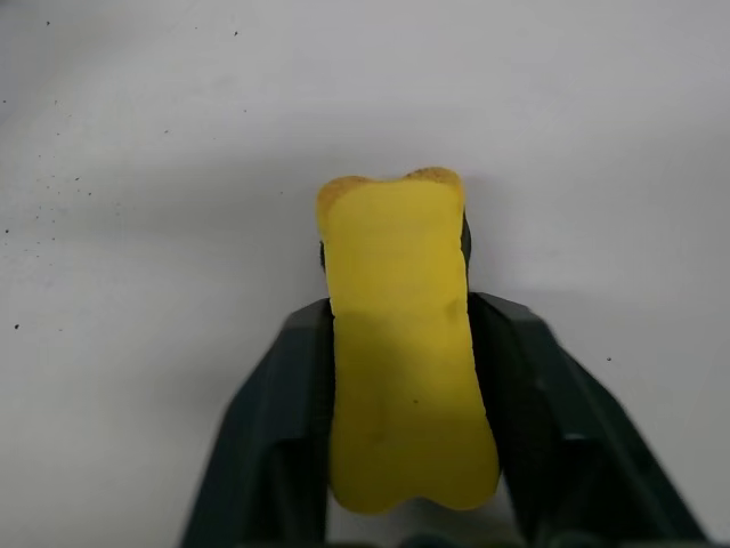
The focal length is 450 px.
**Estimate the distance that separates the eraser near 404,344 and point 338,338. (Unit: cm) Format: JSON**
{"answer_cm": 1.2}

**14 centimetres: is point 578,392 farther than that from the camera? Format: JSON**
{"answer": false}

**Estimate the distance between the camera and the eraser near 404,344. (Unit: cm) Format: JSON**
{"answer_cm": 8.2}

**Tell me how far into the scene point 338,338 sits, measured from the camera. (Unit: cm) Format: JSON**
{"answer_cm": 8.5}

**Work out how far point 361,271 is from the camera's viewpoint. (Unit: cm) Format: JSON**
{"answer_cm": 8.7}

